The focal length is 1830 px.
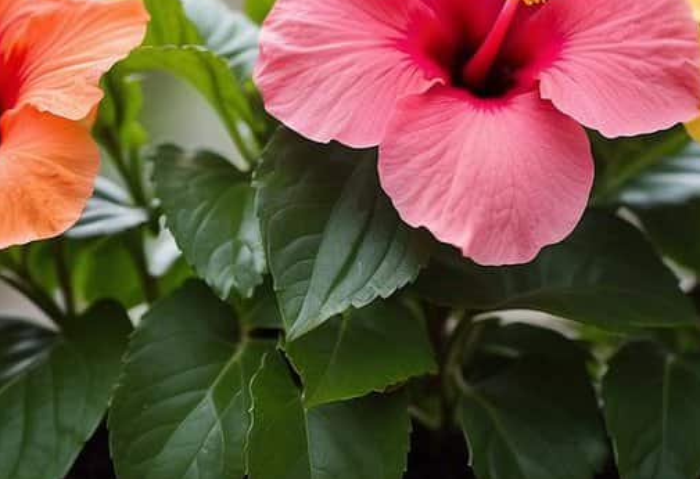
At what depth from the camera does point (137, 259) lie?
2.64 feet

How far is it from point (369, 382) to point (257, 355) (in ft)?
0.22

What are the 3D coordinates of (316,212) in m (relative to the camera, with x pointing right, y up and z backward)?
(-0.01, 0.01, -0.65)

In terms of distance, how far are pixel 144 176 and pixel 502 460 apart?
26 centimetres

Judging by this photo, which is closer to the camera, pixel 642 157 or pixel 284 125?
pixel 284 125

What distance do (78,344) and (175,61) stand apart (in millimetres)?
118

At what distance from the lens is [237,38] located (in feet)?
2.56

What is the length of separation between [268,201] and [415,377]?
4.7 inches

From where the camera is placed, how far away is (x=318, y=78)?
0.63 m

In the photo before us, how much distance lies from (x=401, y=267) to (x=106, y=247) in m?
0.22

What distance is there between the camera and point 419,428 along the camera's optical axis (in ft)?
2.51

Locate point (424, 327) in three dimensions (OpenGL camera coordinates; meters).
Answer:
(0.03, -0.04, -0.73)

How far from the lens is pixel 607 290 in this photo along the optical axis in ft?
2.27

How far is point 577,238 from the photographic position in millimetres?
706

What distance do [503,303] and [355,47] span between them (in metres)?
0.11

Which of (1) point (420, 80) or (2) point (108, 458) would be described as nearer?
(1) point (420, 80)

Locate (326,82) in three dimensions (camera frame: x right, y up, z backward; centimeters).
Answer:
(-1, 5, -63)

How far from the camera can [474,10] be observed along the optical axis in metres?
0.70

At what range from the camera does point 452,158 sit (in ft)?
2.03

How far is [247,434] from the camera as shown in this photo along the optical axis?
2.19 ft
